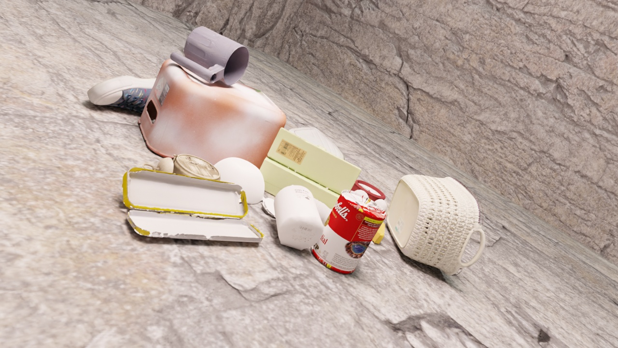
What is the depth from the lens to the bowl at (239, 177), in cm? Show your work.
Opposite edges: (219, 160), (263, 198)
True size across the line of sight ≈ 11.1 cm
Size in the image = √((263 - 219)² + (198 - 160)²) = 58 px
Focal length ≈ 440 px
Depth = focal length × true size / size in the image = 440 × 11.1 / 58 = 84.2 cm
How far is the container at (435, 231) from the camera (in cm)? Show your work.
Opposite edges: (448, 176), (449, 275)
True size across the line of sight ≈ 22.0 cm
Size in the image = √((449 - 448)² + (275 - 176)²) = 99 px
Depth = focal length × true size / size in the image = 440 × 22.0 / 99 = 97.8 cm
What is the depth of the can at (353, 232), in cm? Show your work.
Opposite edges: (365, 193), (324, 266)
True size across the line of sight ≈ 14.4 cm
Size in the image = √((365 - 324)² + (266 - 193)²) = 84 px
Depth = focal length × true size / size in the image = 440 × 14.4 / 84 = 75.4 cm
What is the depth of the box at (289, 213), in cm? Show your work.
Opposite edges: (282, 188), (310, 248)
True size across the line of sight ≈ 11.7 cm
Size in the image = √((310 - 282)² + (248 - 188)²) = 66 px
Depth = focal length × true size / size in the image = 440 × 11.7 / 66 = 78.0 cm
